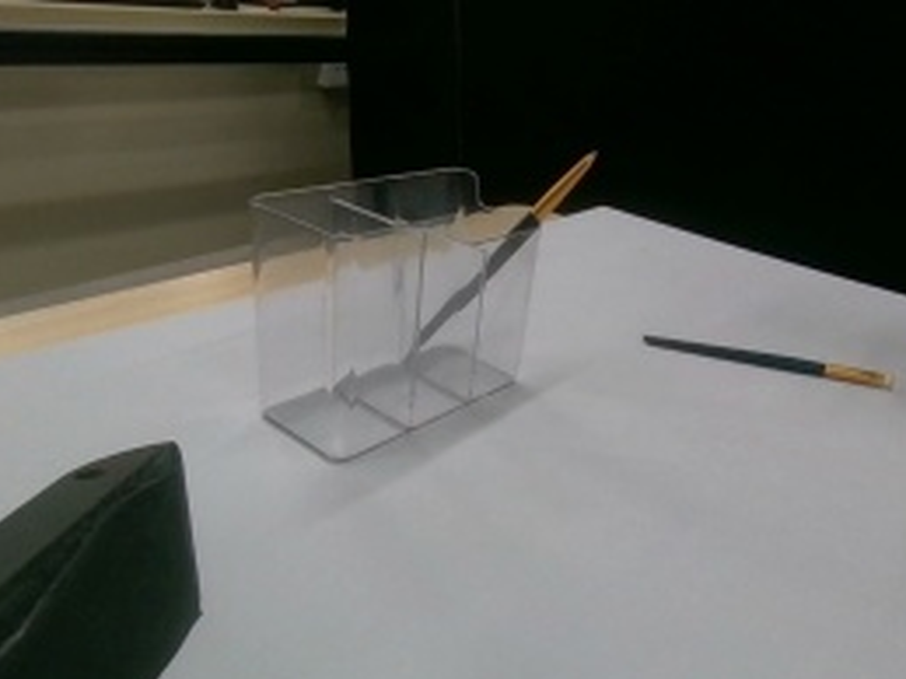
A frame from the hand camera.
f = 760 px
Would the organiser @ column 393, row 260 go between two walls 80 millimetres apart? Return a boolean. false
Depth of the organiser @ column 393, row 260 from the viewer (millimetres)? Roughly is fine. ~300 millimetres
